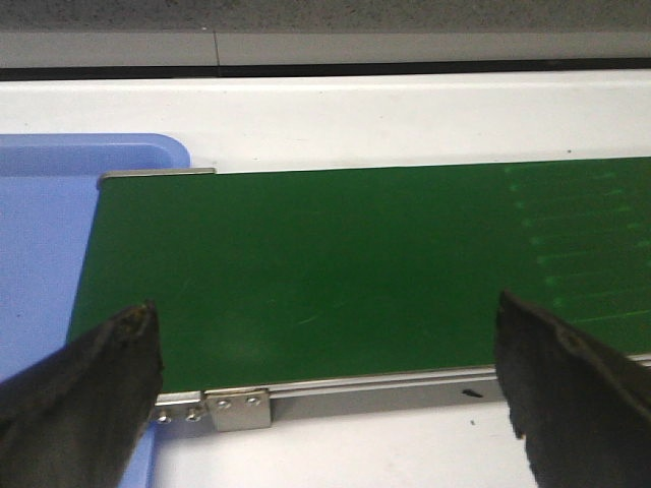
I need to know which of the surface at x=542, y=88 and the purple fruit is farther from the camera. I can't answer that: there isn't a purple fruit in the photo.
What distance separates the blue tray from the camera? 383 mm
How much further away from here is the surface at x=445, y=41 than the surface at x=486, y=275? 194 mm
